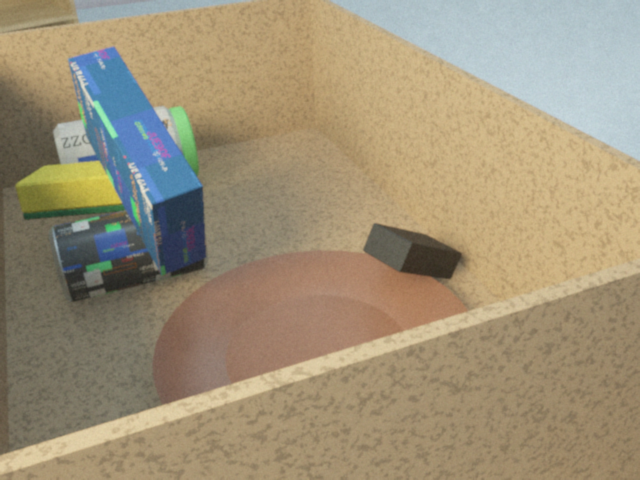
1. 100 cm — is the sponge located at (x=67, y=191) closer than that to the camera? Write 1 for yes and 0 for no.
1
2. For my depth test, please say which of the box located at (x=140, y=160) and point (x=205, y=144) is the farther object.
Point (x=205, y=144).
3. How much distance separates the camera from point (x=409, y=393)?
28.3 cm.
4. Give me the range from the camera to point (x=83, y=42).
72.4 cm.
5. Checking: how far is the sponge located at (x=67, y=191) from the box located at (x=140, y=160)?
14.6 cm.
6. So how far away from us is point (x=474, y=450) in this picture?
32.2 cm.
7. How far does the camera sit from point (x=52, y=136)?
75.9 cm.
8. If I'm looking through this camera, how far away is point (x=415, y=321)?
52.9 cm.
